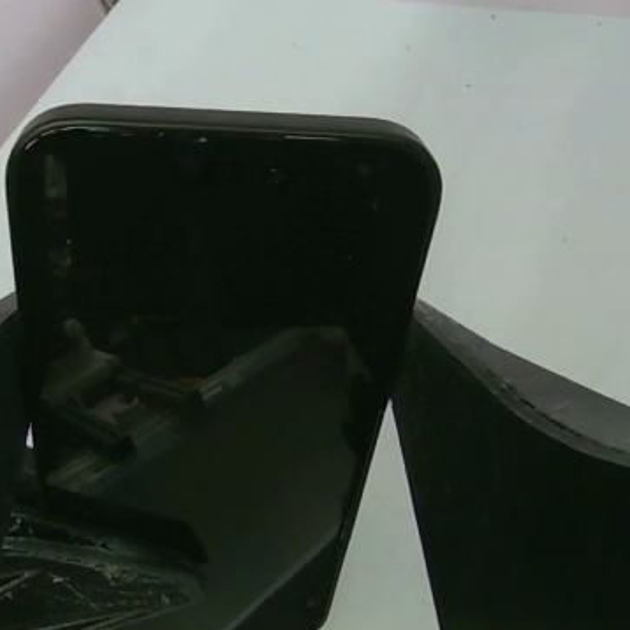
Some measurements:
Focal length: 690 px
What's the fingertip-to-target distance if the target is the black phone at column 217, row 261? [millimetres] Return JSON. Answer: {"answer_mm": 30}
